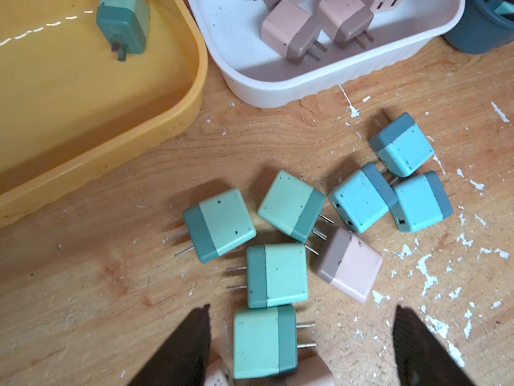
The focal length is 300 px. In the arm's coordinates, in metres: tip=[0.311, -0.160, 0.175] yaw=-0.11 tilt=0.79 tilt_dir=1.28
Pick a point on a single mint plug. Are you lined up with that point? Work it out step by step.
Single mint plug: pixel (124, 10)
Spot straight below the gripper: (265, 283)
Offset right in the image ≈ -0.122 m
Offset up in the image ≈ 0.194 m
Image right, in the arm's axes = (cos(yaw), sin(yaw)) = (cos(-0.11), sin(-0.11)) = (0.994, -0.110)
Image up, in the arm's axes = (-sin(yaw), cos(yaw)) = (0.110, 0.994)
Move = offset right * image right + offset up * image up = -0.122 * (0.994, -0.110) + 0.194 * (0.110, 0.994) = (-0.100, 0.206) m
New position = tip + move = (0.311, -0.160) + (-0.100, 0.206) = (0.211, 0.046) m
Length of the move = sqrt((-0.100)^2 + 0.206^2) = 0.229 m
Lined up (within 0.02 m)? 0.229 >= 0.02, so no
